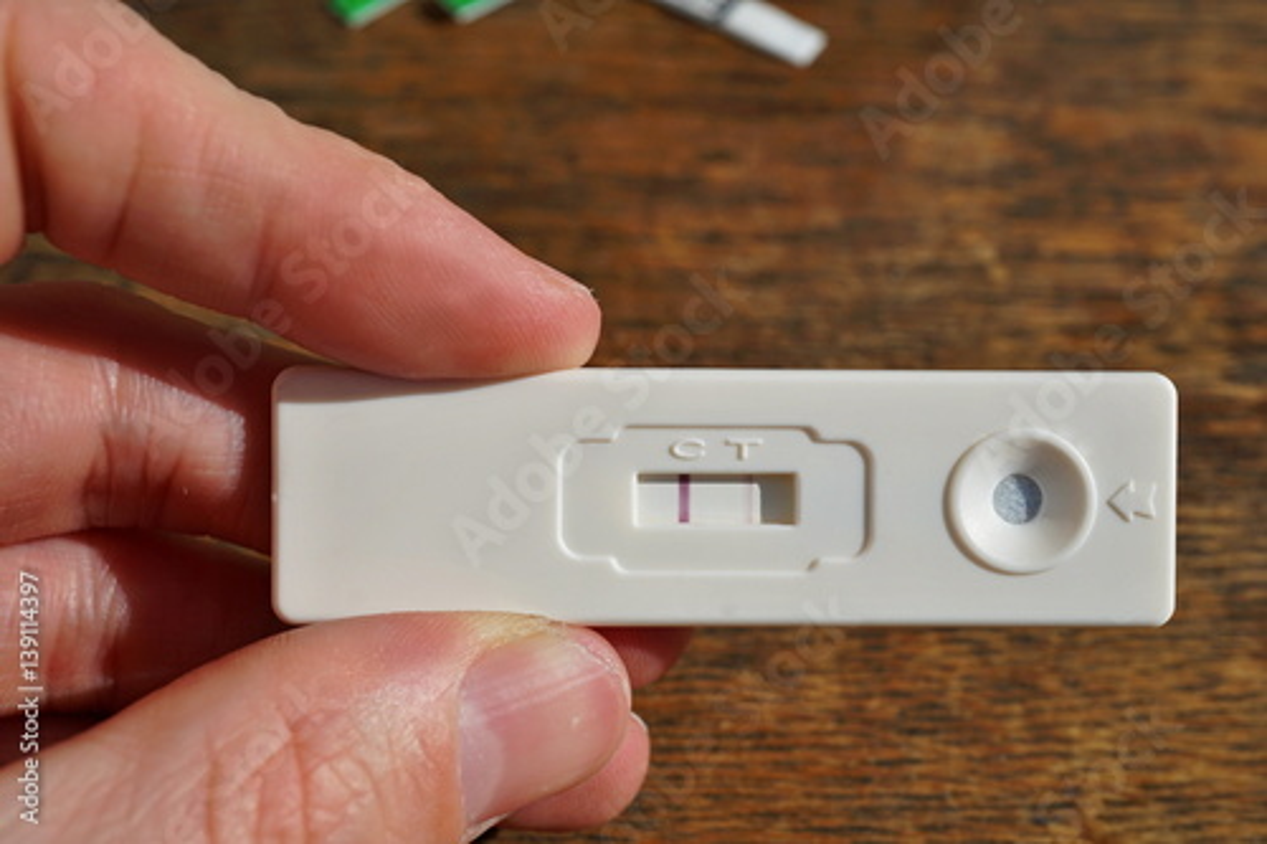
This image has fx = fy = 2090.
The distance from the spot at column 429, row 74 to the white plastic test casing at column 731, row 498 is 0.07 m.
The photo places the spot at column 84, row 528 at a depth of 0.19 m.
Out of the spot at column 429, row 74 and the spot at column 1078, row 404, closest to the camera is the spot at column 1078, row 404.
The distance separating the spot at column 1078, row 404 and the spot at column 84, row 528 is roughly 0.09 m.
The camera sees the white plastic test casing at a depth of 0.17 m.
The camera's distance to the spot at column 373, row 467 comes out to 0.16 m.
